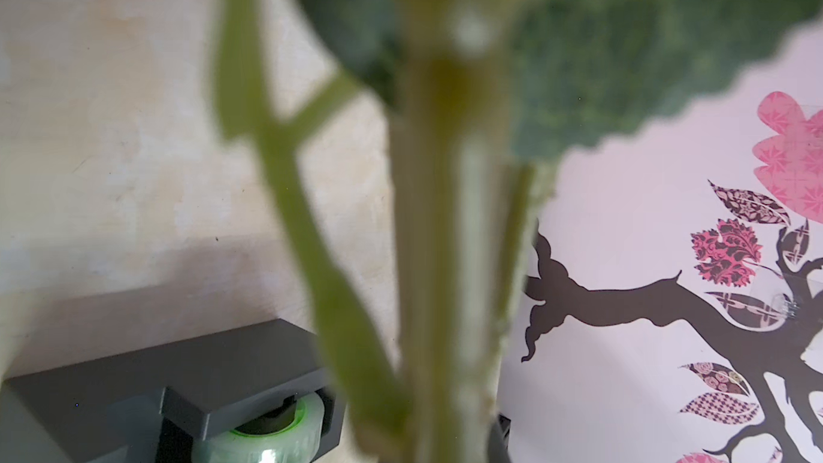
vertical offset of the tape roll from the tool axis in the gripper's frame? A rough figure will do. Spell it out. down by six centimetres
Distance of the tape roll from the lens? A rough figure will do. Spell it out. fifteen centimetres
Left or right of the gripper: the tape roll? left
